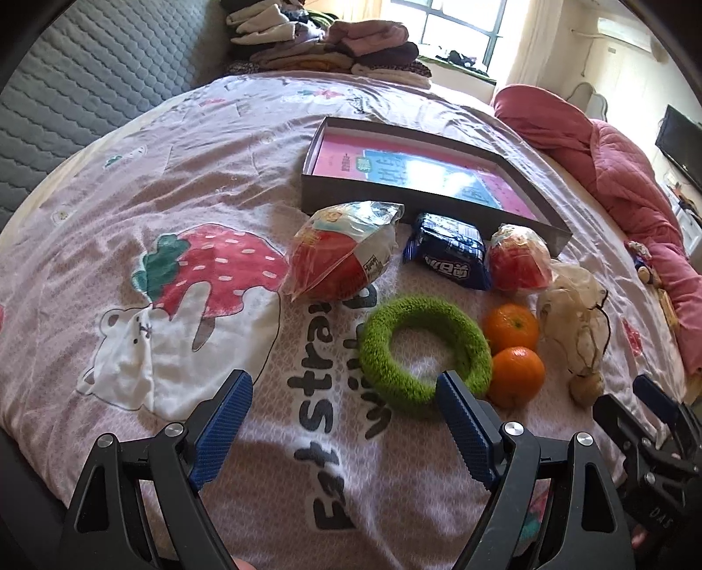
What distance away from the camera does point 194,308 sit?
0.490ft

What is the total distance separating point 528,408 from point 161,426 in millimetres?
217

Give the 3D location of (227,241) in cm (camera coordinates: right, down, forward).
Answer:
(-8.8, -4.4, 18.3)

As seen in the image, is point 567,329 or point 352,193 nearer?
point 567,329

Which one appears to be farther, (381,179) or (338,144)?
(338,144)

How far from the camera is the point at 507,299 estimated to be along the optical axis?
184 mm

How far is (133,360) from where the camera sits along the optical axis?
0.12m

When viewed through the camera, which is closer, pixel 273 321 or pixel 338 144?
pixel 273 321

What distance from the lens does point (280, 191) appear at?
0.24m

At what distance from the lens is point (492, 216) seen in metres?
0.22

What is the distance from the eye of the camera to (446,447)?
0.12 m

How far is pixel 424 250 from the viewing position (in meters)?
0.18

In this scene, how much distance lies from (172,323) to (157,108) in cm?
77.5

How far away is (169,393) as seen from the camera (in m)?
0.12

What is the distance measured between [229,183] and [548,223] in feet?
1.26

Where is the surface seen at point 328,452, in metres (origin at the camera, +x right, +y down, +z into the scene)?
(-0.008, 0.069, 0.109)

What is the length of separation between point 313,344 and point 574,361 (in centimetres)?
18.5

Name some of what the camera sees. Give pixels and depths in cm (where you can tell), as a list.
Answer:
- blue snack pack [450, 250]: 17.4 cm
- green fuzzy ring [423, 350]
- walnut [585, 386]
- shallow grey box [351, 188]: 21.0 cm
- cream scrunchie [574, 315]: 14.4 cm
